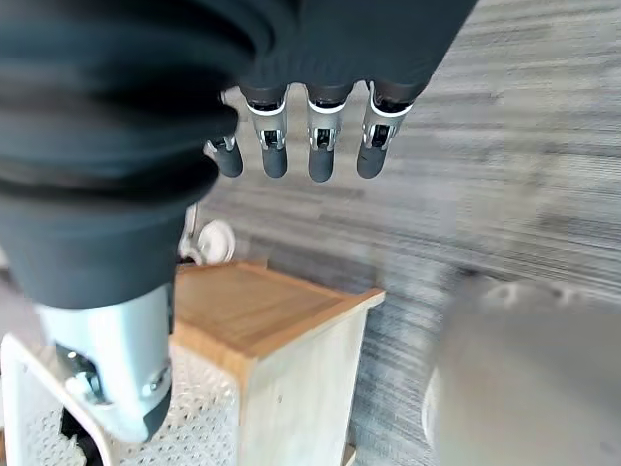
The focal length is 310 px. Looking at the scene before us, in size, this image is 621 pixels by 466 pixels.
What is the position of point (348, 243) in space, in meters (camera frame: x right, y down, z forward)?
(0.083, 0.023, 0.695)

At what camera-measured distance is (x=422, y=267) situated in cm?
60.9

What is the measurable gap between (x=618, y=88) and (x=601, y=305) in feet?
1.020

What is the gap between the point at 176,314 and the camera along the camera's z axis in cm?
39.4

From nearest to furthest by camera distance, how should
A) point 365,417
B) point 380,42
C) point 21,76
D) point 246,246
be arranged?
1. point 21,76
2. point 380,42
3. point 365,417
4. point 246,246

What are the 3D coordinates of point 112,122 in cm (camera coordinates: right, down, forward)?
(-2.7, -1.5, 4.2)

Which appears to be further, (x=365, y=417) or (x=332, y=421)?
(x=365, y=417)

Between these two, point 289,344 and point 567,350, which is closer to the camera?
point 289,344

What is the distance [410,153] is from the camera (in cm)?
62.4

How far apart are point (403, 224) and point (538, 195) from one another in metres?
0.214

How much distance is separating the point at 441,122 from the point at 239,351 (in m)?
0.527

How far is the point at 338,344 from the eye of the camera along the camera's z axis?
493mm

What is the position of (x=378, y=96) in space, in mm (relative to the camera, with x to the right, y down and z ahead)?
(25, -50, 120)

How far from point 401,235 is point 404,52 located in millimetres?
578

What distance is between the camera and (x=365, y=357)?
0.671 meters

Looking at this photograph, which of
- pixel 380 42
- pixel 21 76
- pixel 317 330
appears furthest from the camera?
pixel 317 330

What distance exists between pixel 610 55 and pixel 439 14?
23.87 inches

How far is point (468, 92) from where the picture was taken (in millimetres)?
572

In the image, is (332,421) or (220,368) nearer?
(220,368)

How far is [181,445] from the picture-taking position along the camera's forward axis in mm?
250

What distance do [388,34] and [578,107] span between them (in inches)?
23.03

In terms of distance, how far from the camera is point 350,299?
567 millimetres

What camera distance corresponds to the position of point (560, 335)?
1.621ft
